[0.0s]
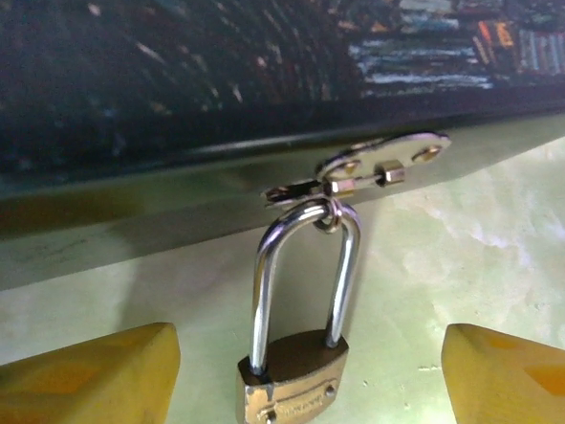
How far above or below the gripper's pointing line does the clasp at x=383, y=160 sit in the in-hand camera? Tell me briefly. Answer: A correction of 5.1cm up.
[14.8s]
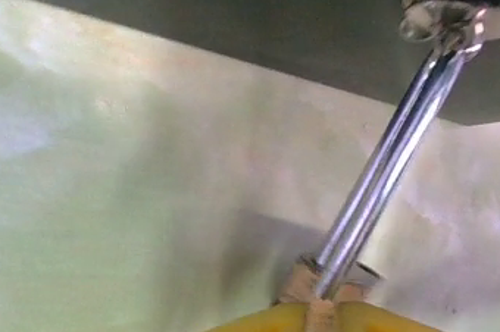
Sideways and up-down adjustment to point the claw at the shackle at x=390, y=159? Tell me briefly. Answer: Translate 1.1cm right and 1.7cm up.
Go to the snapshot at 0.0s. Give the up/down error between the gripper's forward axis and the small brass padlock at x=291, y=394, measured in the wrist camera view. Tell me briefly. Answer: Just 1.7cm down.
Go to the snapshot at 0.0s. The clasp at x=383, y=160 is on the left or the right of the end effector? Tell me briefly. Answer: Hmm, right.
